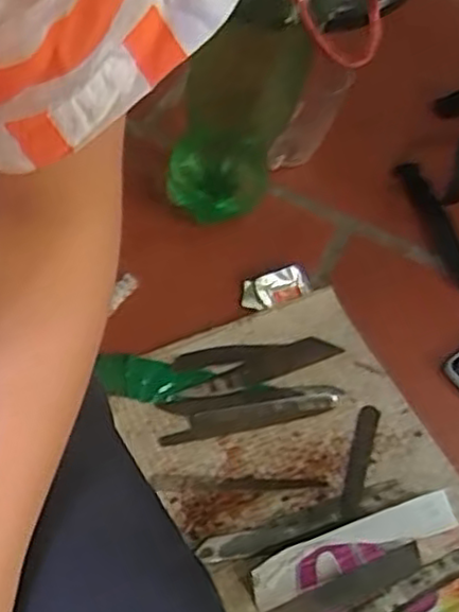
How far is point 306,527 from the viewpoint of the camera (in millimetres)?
608

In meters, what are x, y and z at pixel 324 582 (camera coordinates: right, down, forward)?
(0.075, 0.223, 0.592)

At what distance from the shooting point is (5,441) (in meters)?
0.298

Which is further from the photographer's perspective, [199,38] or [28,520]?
[28,520]

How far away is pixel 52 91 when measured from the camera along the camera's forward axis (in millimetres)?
251

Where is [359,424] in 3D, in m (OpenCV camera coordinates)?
(0.116, 0.109, 0.677)

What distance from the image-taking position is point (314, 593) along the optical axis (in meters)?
0.588

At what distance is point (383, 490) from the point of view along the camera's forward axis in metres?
0.650

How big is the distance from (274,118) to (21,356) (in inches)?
18.54

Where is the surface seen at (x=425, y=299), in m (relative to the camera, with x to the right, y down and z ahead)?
(0.197, -0.006, 0.771)

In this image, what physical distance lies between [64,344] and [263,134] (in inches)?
17.86

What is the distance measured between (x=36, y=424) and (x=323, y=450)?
0.395 meters

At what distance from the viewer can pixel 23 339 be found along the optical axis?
0.306 meters

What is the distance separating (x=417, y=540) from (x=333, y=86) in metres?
0.459

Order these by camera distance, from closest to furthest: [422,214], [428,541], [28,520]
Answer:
[28,520]
[428,541]
[422,214]

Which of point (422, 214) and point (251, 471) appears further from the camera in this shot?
point (422, 214)

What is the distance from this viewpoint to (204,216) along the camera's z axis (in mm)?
773

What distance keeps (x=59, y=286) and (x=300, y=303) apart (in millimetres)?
448

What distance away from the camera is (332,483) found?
643 mm

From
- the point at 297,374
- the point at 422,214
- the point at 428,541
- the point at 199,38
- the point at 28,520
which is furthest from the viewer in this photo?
the point at 422,214

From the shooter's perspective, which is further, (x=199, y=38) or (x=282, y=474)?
(x=282, y=474)

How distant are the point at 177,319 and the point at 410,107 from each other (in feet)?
1.441

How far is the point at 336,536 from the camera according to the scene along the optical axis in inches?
23.56
